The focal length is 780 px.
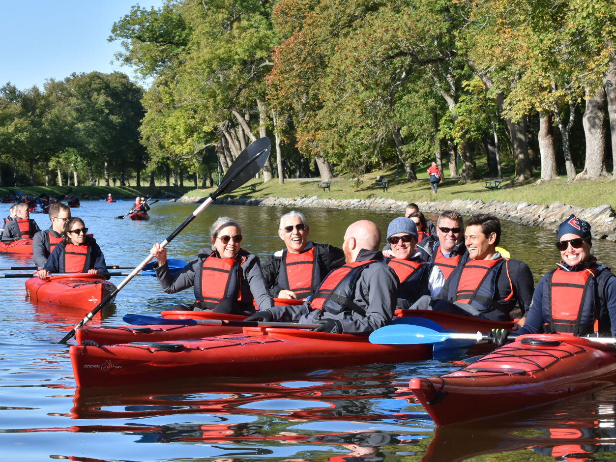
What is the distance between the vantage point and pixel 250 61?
4562 centimetres

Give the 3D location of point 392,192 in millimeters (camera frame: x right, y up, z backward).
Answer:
(4207, 1931, -38715)

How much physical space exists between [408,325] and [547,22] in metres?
15.3

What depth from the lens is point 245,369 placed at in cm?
641

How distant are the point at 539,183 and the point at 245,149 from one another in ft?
77.1

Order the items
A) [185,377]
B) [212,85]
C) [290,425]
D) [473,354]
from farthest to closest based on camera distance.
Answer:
1. [212,85]
2. [473,354]
3. [185,377]
4. [290,425]

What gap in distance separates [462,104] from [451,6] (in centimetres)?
419

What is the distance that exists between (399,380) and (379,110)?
83.7 feet

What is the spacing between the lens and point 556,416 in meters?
5.26

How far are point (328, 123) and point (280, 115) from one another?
31.8 ft

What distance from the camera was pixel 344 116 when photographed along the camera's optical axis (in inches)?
1243

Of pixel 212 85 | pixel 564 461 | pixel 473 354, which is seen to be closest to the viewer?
pixel 564 461

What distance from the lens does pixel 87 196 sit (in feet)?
226

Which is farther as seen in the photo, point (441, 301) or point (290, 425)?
point (441, 301)

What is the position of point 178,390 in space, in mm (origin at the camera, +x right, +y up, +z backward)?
(-1011, -1252, -6089)

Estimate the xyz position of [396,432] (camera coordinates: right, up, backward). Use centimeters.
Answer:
(56, -127, -487)

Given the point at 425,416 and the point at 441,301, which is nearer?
the point at 425,416

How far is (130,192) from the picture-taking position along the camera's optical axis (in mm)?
78243

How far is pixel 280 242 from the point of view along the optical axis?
20468mm

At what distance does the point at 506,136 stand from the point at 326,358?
37372mm

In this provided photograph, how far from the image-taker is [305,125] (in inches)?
1435

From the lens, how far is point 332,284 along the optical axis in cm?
665

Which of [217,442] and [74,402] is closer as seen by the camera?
[217,442]
